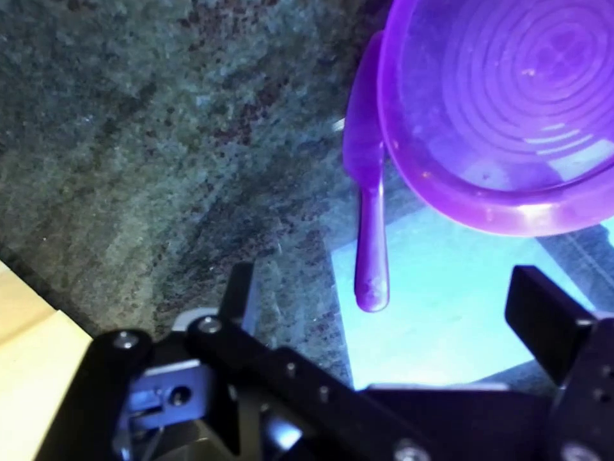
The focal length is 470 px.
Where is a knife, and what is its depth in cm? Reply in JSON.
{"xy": [371, 186], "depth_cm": 26.5}
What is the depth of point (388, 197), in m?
0.272
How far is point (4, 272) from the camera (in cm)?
27.8
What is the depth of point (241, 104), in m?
0.240
